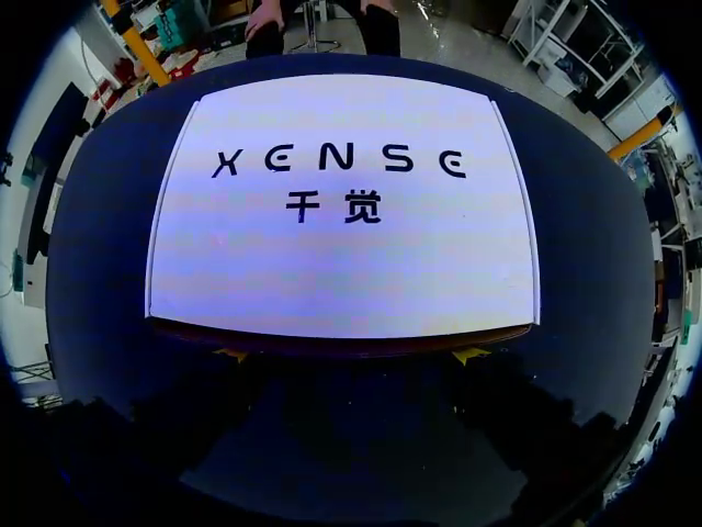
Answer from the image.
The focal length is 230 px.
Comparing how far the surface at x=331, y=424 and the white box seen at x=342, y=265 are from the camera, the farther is the surface at x=331, y=424.
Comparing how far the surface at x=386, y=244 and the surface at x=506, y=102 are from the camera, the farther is the surface at x=506, y=102.
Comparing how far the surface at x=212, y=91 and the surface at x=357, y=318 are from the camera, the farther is the surface at x=212, y=91.
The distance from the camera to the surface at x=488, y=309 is 8.2 cm.
